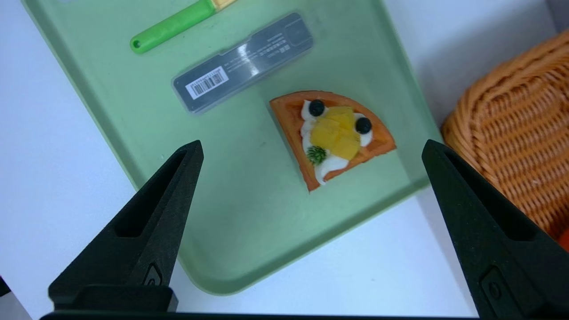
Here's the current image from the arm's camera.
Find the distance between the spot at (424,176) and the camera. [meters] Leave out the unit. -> 0.283
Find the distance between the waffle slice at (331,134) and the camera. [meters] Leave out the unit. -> 0.211
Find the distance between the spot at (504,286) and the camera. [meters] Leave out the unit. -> 0.069
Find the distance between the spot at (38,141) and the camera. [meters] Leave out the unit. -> 0.239
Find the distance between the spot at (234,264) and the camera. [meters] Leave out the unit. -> 0.267
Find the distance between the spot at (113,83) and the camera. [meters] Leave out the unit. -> 0.241
